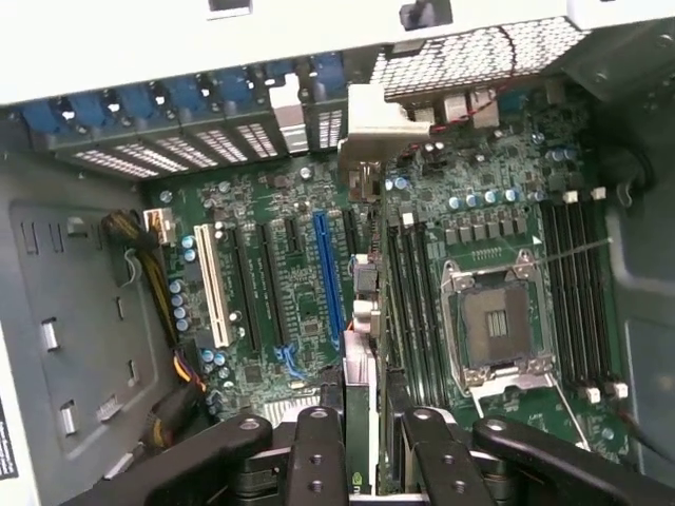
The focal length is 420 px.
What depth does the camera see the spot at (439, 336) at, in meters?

~0.300 meters.

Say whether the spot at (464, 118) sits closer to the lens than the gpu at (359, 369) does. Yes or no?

No.

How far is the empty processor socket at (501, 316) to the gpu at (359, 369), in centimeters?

~19.7 centimeters.

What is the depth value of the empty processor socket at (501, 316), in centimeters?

~30.3 centimeters.

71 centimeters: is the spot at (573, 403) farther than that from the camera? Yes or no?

No.

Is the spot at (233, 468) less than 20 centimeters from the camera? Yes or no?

Yes.

